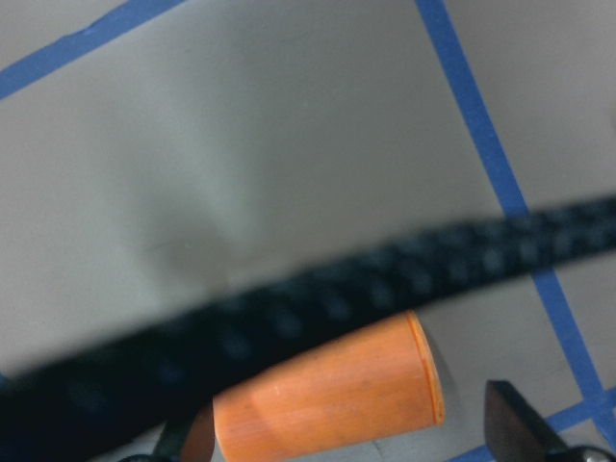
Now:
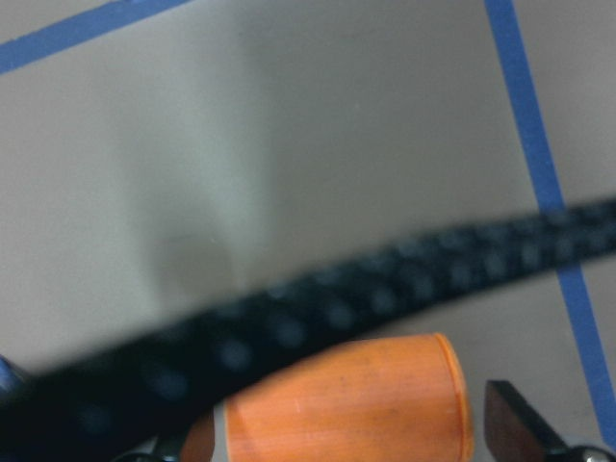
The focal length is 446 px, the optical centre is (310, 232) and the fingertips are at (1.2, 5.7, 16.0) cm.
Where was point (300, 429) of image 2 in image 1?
[281, 409]
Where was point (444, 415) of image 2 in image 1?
[412, 380]
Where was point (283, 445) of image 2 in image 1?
[267, 425]
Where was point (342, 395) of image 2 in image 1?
[317, 373]
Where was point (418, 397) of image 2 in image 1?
[387, 366]
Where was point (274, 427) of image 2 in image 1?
[257, 410]
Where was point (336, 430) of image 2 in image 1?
[314, 406]
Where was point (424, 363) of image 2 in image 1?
[391, 335]
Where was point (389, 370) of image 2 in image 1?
[358, 345]
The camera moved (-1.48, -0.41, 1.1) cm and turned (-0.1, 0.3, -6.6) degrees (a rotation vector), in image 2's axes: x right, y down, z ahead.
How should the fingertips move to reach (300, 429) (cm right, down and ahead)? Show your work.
Match in image 1: (281, 409)
Lens distortion: small
Without the rotation = (281, 409) rotated by (0.1, -0.3, 6.6) degrees = (259, 404)
Shift in x = 259 - 300 = -41 px
Pixels from centre = 259 - 310 = -51 px
Depth = (focal length × move right - pixels from centre × move ahead) / shift = (446 × (-1.48) - (-51) × 1.1) / (-41) = (-660.08 - (-56.1)) / (-41) = -603.98 / (-41) = 14.7 cm
Right of the camera = (x - centre x) × depth / focal length = (300 - 310) × 14.7 / 446 = -0.3 cm
Down from the camera = (y - centre y) × depth / focal length = (429 - 232) × 14.7 / 446 = 6.5 cm
From the fingertips = (right, down, depth) - fingertips = (-0.3, 6.5, 14.7) - (1.2, 5.7, 16.0) = (-1.5, 0.8, -1.3) cm
Would the fingertips close on that exact spot? yes
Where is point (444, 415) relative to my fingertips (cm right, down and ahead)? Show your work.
Match in image 1: (412, 380)
Lens distortion: small
Without the rotation = (412, 380) rotated by (0.1, -0.3, 6.6) degrees = (392, 390)
Shift in x = 392 - 444 = -52 px
Pixels from centre = 392 - 310 = 82 px
Depth = (focal length × move right - pixels from centre × move ahead) / shift = (446 × (-1.48) - 82 × 1.1) / (-52) = (-660.08 - 90.2) / (-52) = -750.28 / (-52) = 14.4 cm
Right of the camera = (x - centre x) × depth / focal length = (444 - 310) × 14.4 / 446 = 4.3 cm
Down from the camera = (y - centre y) × depth / focal length = (415 - 232) × 14.4 / 446 = 5.9 cm
From the fingertips = (right, down, depth) - fingertips = (4.3, 5.9, 14.4) - (1.2, 5.7, 16.0) = (3.1, 0.2, -1.6) cm
Would the fingertips close on that exact spot? maybe
